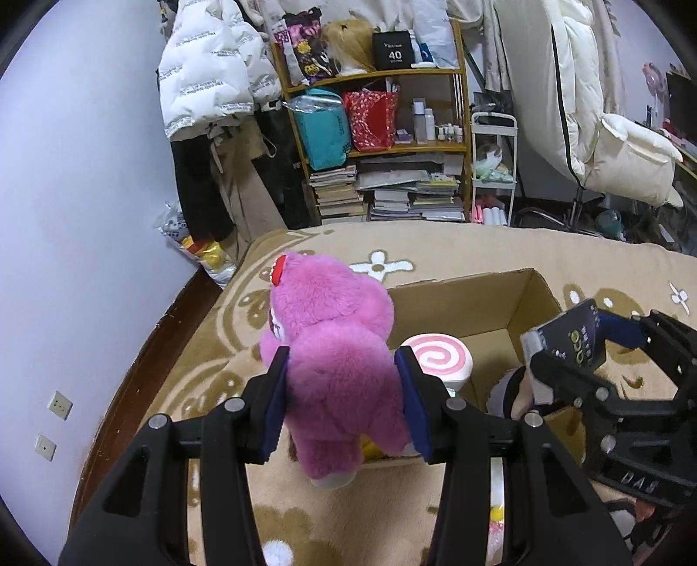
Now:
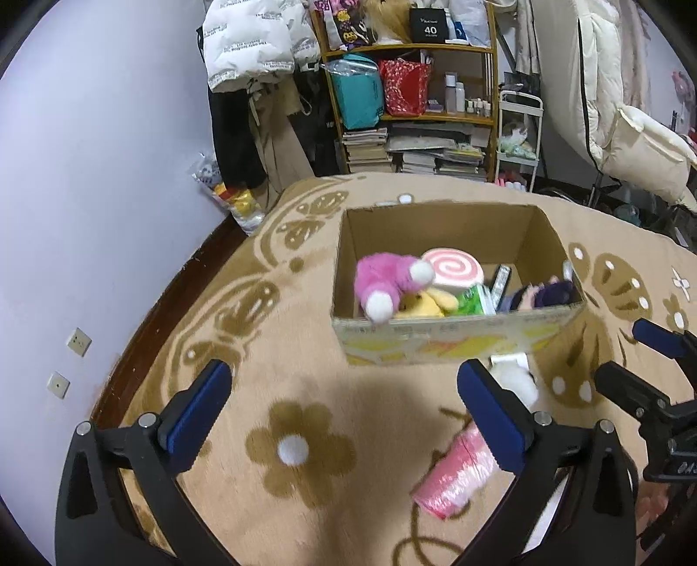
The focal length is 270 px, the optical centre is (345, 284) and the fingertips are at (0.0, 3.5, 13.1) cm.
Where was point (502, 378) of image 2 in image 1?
[493, 487]
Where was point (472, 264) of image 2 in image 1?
[459, 351]
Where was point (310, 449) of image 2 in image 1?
[294, 554]
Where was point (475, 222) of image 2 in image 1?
[462, 298]
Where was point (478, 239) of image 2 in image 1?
[465, 314]
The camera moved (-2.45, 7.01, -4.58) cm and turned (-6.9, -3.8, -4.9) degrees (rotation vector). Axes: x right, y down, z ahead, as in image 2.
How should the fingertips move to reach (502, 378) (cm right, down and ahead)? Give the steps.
Same point in image 1: (493, 487)
Lens distortion: too large to triangulate
Estimated depth ≈ 21.8 cm
Right of the camera ≈ 15.3 cm
Down from the camera ≈ 9.1 cm
From the fingertips = (right, down, depth) - fingertips = (15.3, 9.1, 21.8) - (0.0, 3.5, 13.1) = (15.3, 5.6, 8.7) cm
Is that point where the fingertips would close? no
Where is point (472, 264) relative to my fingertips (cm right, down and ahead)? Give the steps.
Same point in image 1: (459, 351)
Lens distortion: too large to triangulate
Estimated depth ≈ 29.0 cm
Right of the camera ≈ 14.9 cm
Down from the camera ≈ -2.3 cm
From the fingertips = (right, down, depth) - fingertips = (14.9, -2.3, 29.0) - (0.0, 3.5, 13.1) = (14.9, -5.8, 15.9) cm
Is that point where the fingertips would close? no
